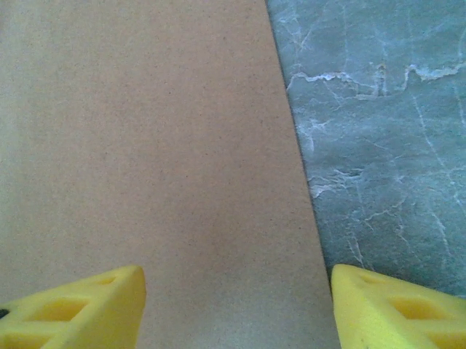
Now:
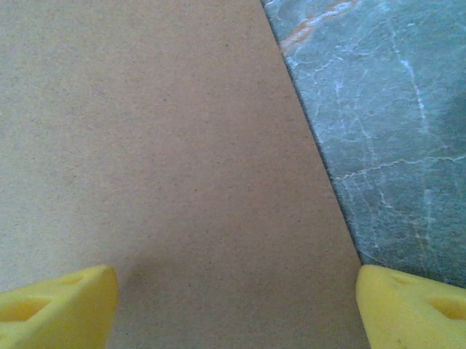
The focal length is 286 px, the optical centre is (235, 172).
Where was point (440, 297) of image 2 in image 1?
on the gripper
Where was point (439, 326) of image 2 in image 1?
on the gripper
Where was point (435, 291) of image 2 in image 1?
on the gripper
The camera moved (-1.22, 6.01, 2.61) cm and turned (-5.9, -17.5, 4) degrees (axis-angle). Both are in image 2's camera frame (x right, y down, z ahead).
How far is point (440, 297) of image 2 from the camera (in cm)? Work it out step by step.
In image 1: it moves with the camera, so can't triangulate
Depth by eye ≈ 7.0 cm
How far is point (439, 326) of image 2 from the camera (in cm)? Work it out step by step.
In image 1: it moves with the camera, so can't triangulate
Depth by eye ≈ 5.8 cm
